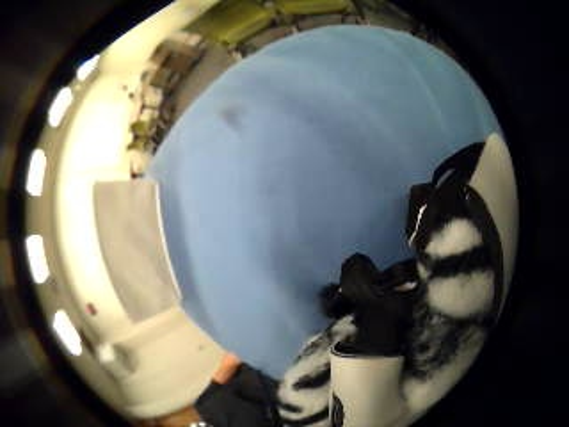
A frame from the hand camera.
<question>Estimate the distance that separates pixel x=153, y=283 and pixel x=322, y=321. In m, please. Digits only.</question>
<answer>0.329</answer>
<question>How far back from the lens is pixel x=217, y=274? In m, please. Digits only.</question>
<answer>0.181</answer>
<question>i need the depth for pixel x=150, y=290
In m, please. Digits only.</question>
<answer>0.228</answer>
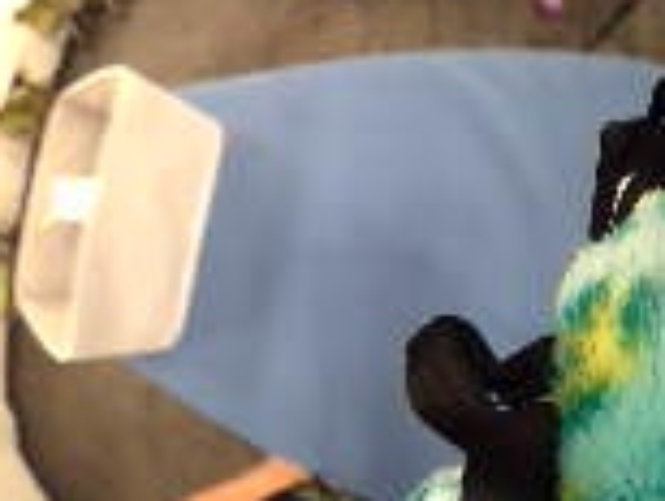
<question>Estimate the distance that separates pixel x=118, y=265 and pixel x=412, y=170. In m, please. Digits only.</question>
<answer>0.328</answer>
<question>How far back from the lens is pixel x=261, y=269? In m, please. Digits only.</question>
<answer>0.386</answer>
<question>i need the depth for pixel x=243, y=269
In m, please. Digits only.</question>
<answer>0.392</answer>
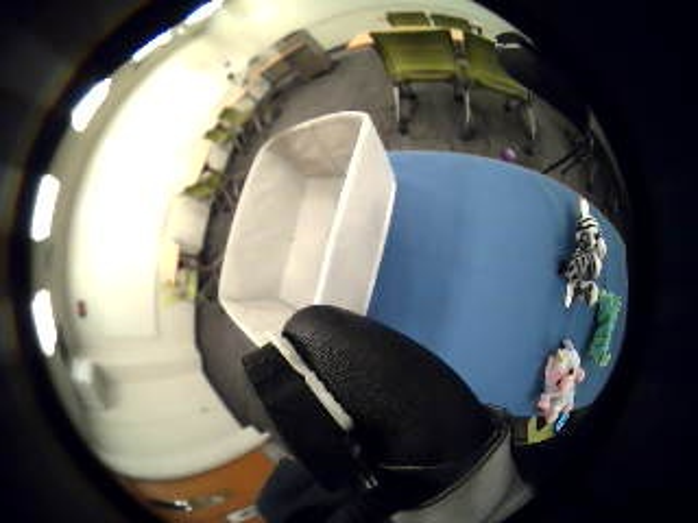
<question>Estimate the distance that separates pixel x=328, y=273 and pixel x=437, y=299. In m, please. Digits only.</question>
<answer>0.228</answer>
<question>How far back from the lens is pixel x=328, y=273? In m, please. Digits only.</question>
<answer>0.164</answer>
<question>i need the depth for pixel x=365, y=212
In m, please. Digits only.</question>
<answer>0.199</answer>
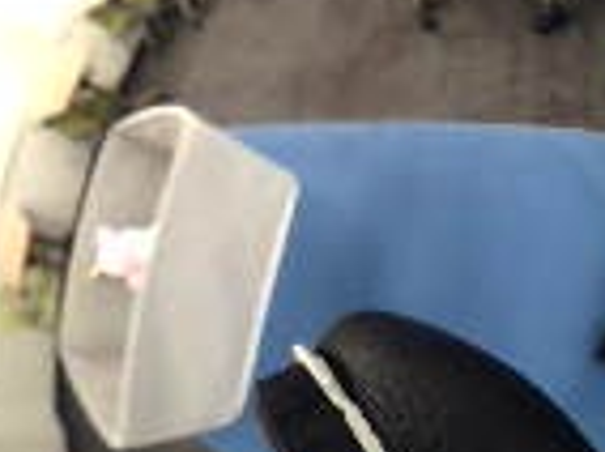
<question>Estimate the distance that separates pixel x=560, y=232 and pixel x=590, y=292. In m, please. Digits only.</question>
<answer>0.062</answer>
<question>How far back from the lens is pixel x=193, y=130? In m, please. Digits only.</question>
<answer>0.275</answer>
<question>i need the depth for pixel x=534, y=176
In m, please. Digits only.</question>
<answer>0.278</answer>
